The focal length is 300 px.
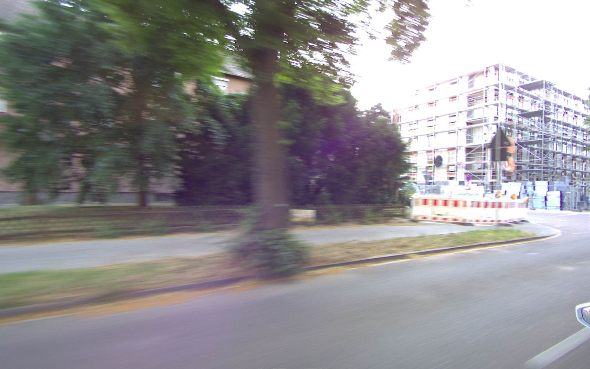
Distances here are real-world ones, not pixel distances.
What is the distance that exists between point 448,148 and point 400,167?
27770 mm

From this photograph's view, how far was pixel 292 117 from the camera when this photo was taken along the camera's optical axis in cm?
1215

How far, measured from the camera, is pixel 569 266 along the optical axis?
5.87 meters

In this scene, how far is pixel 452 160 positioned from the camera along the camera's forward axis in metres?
36.2

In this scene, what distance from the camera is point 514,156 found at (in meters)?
36.9

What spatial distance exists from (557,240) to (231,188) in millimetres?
10505

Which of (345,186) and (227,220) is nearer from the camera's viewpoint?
(227,220)

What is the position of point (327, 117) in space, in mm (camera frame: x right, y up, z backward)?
(1255, 2751, -12614)

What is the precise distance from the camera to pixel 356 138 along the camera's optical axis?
1304 cm

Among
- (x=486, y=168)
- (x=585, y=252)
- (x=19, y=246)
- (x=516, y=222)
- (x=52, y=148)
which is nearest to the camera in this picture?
(x=19, y=246)

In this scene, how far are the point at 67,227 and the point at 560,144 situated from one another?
52980 mm

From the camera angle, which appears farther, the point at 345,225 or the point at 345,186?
the point at 345,186

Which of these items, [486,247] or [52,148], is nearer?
[486,247]

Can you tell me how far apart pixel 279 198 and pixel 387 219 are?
779cm

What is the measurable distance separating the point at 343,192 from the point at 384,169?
11.7 ft

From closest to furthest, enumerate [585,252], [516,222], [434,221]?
[585,252] → [434,221] → [516,222]

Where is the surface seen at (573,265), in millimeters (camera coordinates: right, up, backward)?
(5383, -1480, -5904)

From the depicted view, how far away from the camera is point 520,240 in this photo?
8.67m

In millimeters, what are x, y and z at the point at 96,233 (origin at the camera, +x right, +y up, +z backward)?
(-4978, -1110, -7484)

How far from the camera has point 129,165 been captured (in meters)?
9.59

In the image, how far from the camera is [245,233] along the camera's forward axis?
17.8 ft

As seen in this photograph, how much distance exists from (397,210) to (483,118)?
2726 cm

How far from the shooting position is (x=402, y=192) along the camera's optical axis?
79.2 ft
